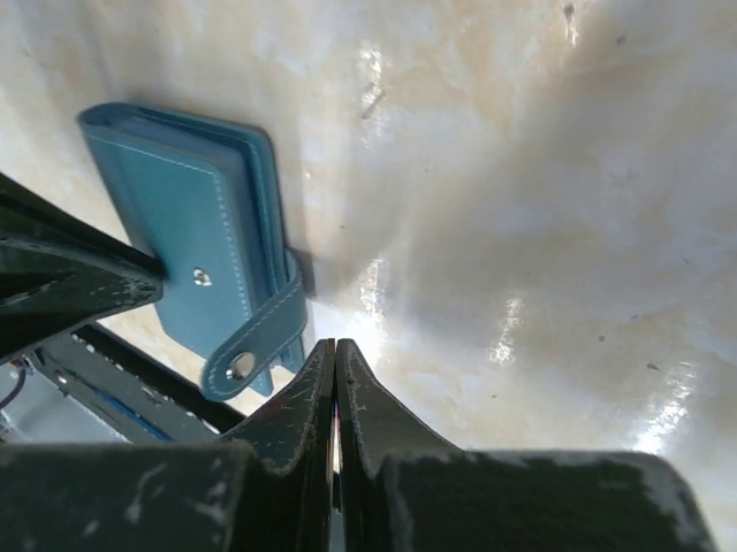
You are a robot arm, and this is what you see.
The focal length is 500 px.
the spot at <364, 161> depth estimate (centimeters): 13.3
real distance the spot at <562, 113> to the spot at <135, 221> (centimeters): 15.0
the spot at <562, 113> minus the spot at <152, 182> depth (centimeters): -6.0
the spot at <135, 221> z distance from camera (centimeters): 18.2
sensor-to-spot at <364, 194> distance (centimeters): 14.0
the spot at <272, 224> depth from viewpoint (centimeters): 16.0
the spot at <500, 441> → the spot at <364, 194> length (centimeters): 9.3
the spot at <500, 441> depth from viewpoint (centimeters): 16.6
